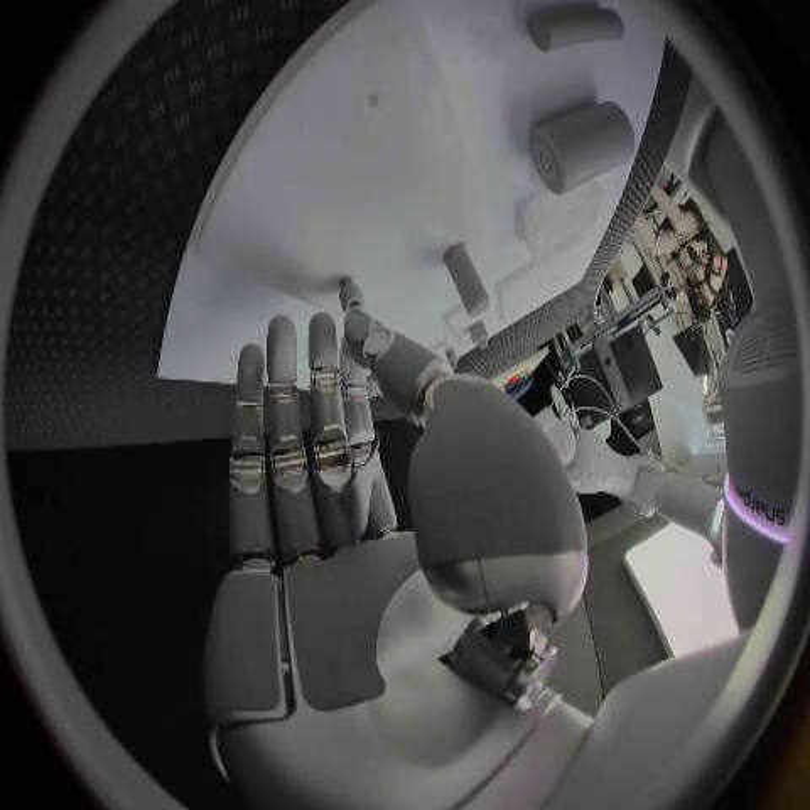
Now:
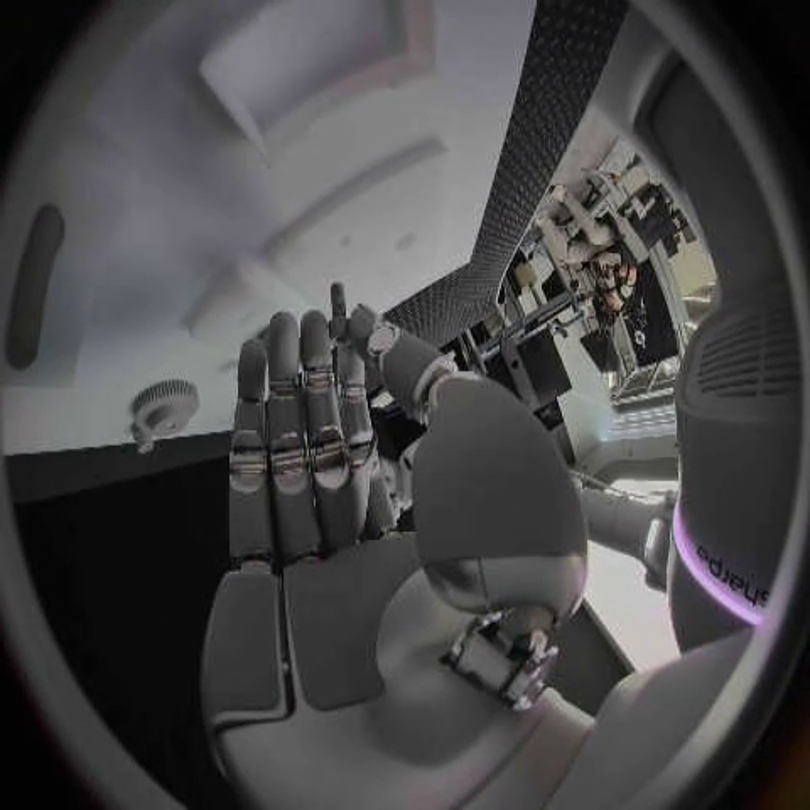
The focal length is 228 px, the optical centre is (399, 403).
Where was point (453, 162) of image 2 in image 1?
[584, 238]
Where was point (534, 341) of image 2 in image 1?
[625, 339]
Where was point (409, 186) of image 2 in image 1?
[563, 252]
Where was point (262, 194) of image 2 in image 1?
[513, 260]
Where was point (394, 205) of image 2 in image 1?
[554, 261]
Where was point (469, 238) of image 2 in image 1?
[584, 269]
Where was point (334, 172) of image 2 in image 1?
[540, 252]
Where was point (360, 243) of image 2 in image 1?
[534, 279]
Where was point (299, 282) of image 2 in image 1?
[501, 299]
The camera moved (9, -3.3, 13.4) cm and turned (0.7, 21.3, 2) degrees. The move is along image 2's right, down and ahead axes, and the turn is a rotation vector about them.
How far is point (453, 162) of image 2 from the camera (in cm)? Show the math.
Match in image 1: (584, 238)
Lens distortion: too large to triangulate
Depth by eye: about 10.7 cm
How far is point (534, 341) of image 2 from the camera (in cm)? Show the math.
Match in image 1: (625, 339)
Lens distortion: too large to triangulate
Depth by eye: about 112.1 cm
